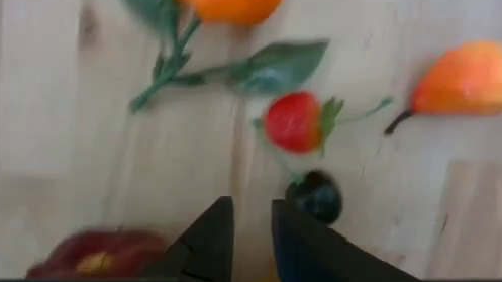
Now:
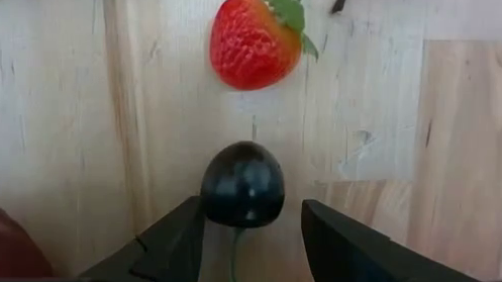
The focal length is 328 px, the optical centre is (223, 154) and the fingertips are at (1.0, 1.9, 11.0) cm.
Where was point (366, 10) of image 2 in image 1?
[410, 136]
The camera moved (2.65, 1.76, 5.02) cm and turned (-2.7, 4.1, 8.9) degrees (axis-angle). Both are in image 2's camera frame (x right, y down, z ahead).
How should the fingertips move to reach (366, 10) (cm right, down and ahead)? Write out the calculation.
Match in image 1: (410, 136)
Lens distortion: small
Corrected for the turn = (410, 136) rotated by (2.7, -4.1, -8.9) degrees = (375, 95)
Parallax in y = 95 - 10 = 85 px
Pixels from centre = 95 - 154 = -59 px
Depth = (focal length * move down - pixels from centre * move ahead) / parallax = (328 * 1.76 - (-59) * 5.02) / 85 = (577.28 - (-296.18)) / 85 = 873.46 / 85 = 10.3 cm
Right of the camera = (x - centre x) * depth / focal length = (366 - 223) * 10.3 / 328 = 4.5 cm
Down from the camera = (y - centre y) * depth / focal length = (10 - 154) * 10.3 / 328 = -4.5 cm
Offset = (right, down, depth) - fingertips = (4.5, -4.5, 10.3) - (1.0, 1.9, 11.0) = (3.5, -6.4, -0.7) cm
Between the fingers? no
